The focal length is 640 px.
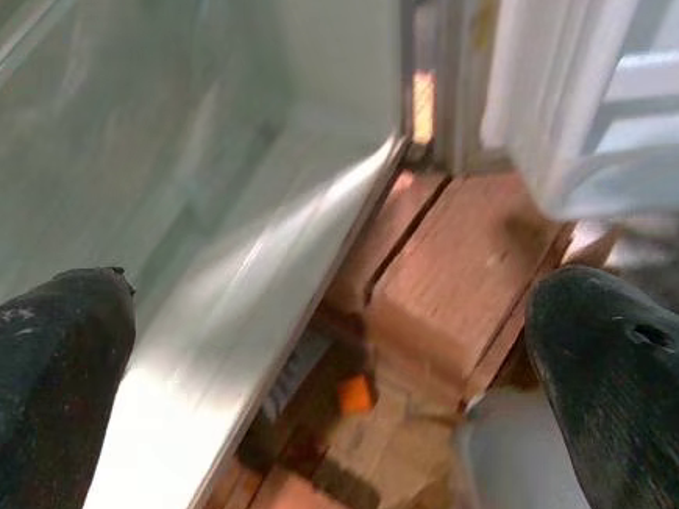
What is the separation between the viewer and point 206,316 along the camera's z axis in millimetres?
418

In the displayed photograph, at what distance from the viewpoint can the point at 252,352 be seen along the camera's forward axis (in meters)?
0.405

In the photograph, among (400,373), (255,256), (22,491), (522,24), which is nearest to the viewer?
(22,491)

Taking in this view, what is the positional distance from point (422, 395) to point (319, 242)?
0.918 ft

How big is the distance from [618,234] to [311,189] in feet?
1.303

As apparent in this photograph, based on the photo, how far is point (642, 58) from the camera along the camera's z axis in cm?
30.0

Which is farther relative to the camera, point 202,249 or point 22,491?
point 202,249

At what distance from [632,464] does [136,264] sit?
1.171ft

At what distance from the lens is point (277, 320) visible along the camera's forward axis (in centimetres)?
41.5

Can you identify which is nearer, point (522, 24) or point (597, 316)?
point (597, 316)

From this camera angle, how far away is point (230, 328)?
413mm

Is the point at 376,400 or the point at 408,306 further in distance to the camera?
the point at 376,400

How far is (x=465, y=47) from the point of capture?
15.40 inches

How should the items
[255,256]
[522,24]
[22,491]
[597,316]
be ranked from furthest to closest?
1. [255,256]
2. [522,24]
3. [597,316]
4. [22,491]

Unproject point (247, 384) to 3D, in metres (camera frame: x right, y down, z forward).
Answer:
(-0.058, 0.082, 0.395)

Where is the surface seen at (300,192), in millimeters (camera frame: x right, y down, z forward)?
(-28, -44, 457)

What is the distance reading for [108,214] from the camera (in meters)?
0.373

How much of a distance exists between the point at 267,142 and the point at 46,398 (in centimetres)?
41.9

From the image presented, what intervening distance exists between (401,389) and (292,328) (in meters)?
0.280

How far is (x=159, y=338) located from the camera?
0.411m

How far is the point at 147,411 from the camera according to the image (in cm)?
38.7

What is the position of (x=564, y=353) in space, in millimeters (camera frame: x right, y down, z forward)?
(32, 14, 94)

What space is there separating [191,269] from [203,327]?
0.043 metres
